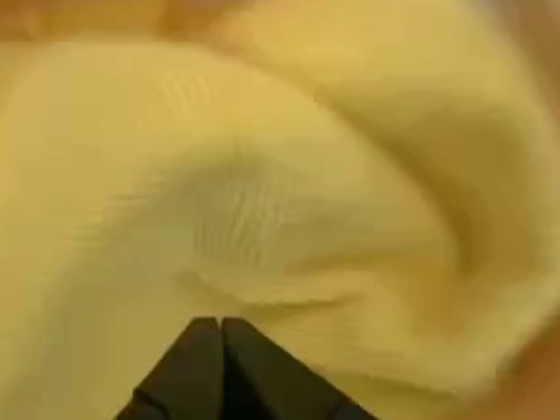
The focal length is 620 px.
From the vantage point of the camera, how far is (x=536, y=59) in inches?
6.77

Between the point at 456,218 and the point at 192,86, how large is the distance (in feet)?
0.222

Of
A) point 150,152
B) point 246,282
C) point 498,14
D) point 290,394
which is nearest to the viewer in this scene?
point 290,394

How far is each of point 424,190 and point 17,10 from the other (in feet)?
0.365

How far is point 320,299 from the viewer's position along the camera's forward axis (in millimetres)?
142

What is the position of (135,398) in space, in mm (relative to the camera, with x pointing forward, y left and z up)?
(71, 17, -23)

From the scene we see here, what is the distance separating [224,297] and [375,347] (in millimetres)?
36

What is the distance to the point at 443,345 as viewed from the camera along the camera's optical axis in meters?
0.146

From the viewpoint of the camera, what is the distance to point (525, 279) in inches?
5.75

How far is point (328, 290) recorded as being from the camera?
0.465 ft

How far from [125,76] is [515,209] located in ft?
0.286

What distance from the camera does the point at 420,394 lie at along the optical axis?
0.151 m

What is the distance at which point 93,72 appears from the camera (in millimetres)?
118

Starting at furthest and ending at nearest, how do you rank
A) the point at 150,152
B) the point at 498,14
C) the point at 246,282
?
the point at 498,14, the point at 246,282, the point at 150,152

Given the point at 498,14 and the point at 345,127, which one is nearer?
the point at 345,127

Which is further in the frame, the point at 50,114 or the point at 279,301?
the point at 279,301

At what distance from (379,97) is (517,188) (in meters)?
0.036

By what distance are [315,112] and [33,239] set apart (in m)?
0.062

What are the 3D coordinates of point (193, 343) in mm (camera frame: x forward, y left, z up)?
(90, 13, -20)

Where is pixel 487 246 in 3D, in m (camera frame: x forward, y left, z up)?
(0.147, -0.045, -0.008)

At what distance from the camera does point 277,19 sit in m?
0.135

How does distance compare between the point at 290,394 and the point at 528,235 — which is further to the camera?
the point at 528,235

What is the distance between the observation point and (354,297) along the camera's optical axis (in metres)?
0.143
